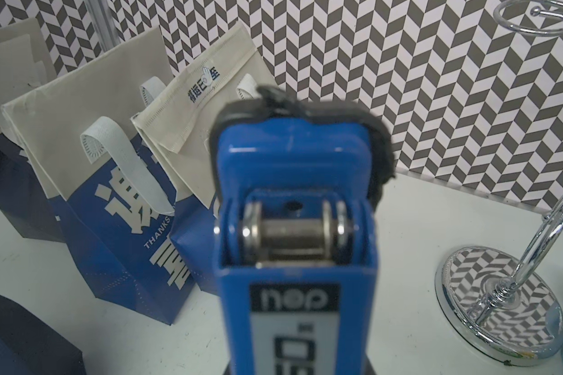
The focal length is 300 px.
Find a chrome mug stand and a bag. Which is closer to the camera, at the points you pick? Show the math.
Chrome mug stand: pixel (501, 306), depth: about 37.2 cm
Bag: pixel (106, 185), depth: about 29.4 cm
Comparison: 29.4 < 37.2
Answer: bag
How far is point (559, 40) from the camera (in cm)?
38.7
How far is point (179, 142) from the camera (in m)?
0.269
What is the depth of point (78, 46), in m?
0.691
